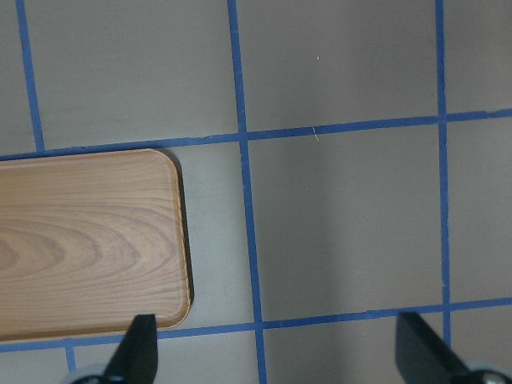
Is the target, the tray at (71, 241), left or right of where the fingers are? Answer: From what I can see, left.
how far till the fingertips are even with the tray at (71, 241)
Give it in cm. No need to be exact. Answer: Around 32 centimeters to go.
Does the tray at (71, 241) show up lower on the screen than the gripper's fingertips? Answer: No.
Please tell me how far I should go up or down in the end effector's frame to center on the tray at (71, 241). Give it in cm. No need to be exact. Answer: Move 5 centimeters down.
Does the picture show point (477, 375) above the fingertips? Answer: No.
